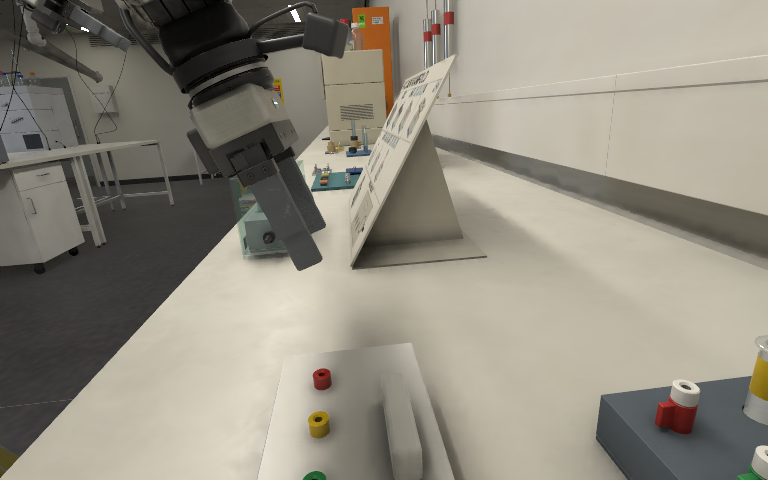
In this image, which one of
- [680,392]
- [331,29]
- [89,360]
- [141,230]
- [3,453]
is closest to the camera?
[680,392]

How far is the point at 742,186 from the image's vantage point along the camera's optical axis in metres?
0.499

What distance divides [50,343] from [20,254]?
148.4 centimetres

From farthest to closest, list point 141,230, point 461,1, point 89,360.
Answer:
point 141,230
point 89,360
point 461,1

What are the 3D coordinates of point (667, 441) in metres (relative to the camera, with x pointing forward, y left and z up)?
(0.209, -0.148, -0.105)

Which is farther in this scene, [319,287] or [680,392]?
[319,287]

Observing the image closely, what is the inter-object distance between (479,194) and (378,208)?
490 millimetres

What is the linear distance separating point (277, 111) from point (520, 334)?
0.288m

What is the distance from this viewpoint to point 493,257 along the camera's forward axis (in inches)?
22.16

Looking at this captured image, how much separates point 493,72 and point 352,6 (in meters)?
6.043

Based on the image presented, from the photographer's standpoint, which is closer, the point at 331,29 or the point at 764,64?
the point at 331,29

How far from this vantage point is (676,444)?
207 mm

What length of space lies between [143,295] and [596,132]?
2.893 metres

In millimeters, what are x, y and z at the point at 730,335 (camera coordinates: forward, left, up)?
(352, -305, -84)

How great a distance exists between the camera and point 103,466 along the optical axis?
0.258 m

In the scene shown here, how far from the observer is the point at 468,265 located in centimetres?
54.1

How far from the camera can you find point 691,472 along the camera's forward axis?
19.1 cm

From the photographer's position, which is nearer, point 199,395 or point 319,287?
point 199,395

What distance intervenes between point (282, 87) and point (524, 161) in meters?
7.348

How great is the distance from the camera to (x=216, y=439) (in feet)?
0.898

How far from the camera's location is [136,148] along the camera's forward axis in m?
7.701

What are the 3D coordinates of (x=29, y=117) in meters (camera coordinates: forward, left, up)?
(4.312, 3.815, 1.318)

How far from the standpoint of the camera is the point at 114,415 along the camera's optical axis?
0.303 meters
